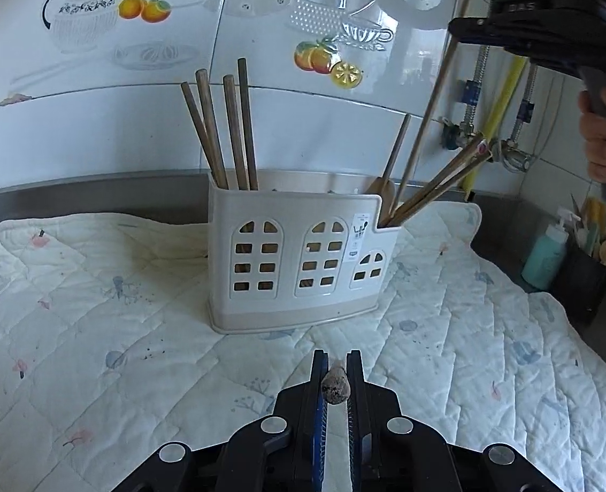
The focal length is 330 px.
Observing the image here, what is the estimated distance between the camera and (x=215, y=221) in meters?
0.260

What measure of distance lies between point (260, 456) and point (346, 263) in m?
0.264

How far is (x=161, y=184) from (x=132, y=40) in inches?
7.26

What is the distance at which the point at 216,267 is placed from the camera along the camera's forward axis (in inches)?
11.03

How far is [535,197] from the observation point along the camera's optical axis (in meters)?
0.591

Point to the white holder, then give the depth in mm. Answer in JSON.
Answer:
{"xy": [293, 262], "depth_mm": 295}

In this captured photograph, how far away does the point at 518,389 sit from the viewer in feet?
0.884

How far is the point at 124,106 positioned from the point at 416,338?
43.2 cm

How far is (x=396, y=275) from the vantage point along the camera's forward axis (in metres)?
0.455

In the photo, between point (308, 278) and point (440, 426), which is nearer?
point (440, 426)

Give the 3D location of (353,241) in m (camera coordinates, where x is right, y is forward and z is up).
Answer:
(0.047, 0.309, 0.005)

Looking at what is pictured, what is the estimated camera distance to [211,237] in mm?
276

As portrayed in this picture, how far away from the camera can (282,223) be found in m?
0.271

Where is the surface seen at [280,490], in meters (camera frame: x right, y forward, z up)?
(-0.007, 0.059, -0.055)

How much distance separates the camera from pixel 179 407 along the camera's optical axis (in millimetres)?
222

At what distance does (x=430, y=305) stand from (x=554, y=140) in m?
0.498

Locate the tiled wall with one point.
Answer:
[68,91]

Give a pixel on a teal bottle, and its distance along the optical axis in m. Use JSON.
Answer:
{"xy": [544, 257], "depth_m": 0.489}

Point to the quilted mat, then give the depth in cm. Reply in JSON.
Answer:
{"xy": [122, 305], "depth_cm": 31.4}

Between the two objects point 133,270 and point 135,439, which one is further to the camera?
point 133,270

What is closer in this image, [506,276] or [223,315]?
[223,315]
